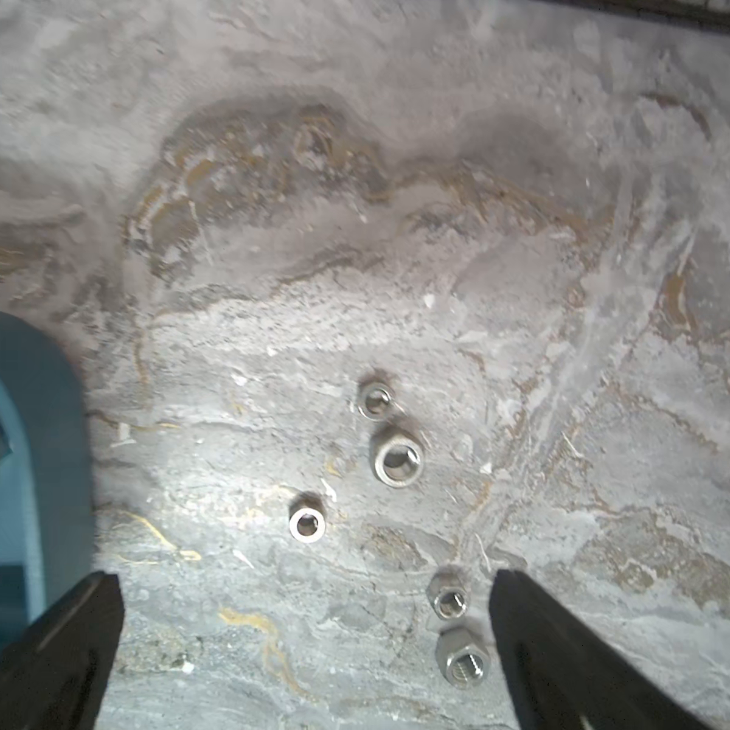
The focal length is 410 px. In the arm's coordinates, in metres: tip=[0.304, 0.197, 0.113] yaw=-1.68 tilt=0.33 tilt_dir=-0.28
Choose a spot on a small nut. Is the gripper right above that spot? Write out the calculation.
Small nut: pixel (448, 589)
Spot straight below the gripper: (300, 442)
Offset right in the image ≈ 0.076 m
Offset up in the image ≈ -0.072 m
Image right, in the arm's axes = (cos(yaw), sin(yaw)) = (cos(-1.68), sin(-1.68)) = (-0.109, -0.994)
Image up, in the arm's axes = (-sin(yaw), cos(yaw)) = (0.994, -0.109)
Move = offset right · image right + offset up · image up = 0.076 · (-0.109, -0.994) + (-0.072) · (0.994, -0.109) = (-0.080, -0.068) m
New position = tip + move = (0.304, 0.197) + (-0.080, -0.068) = (0.224, 0.129) m
Distance to move = √((-0.080)² + (-0.068)²) = 0.105 m
Lined up (within 0.02 m)? 0.105 ≥ 0.02, so no
